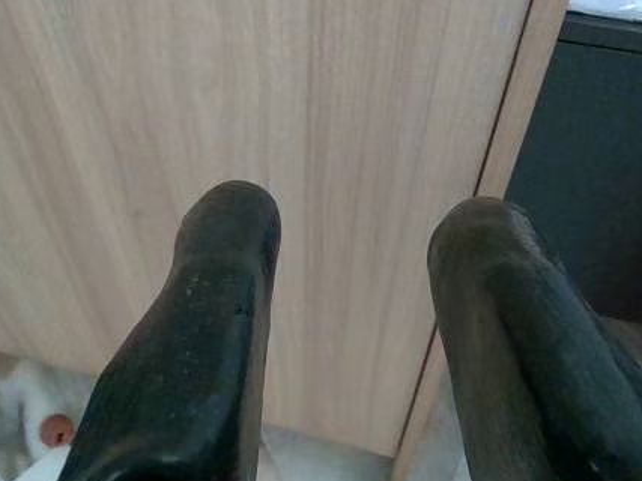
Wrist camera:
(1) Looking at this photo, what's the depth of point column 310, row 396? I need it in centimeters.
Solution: 65.7 cm.
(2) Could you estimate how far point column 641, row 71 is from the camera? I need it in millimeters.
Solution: 474 mm.
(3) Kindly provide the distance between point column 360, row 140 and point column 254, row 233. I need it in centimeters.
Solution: 29.1 cm.
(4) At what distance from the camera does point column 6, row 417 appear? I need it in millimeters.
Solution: 835 mm.
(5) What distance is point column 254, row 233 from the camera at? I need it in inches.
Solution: 3.6 in.
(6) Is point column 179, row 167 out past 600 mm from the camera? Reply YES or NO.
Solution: NO.
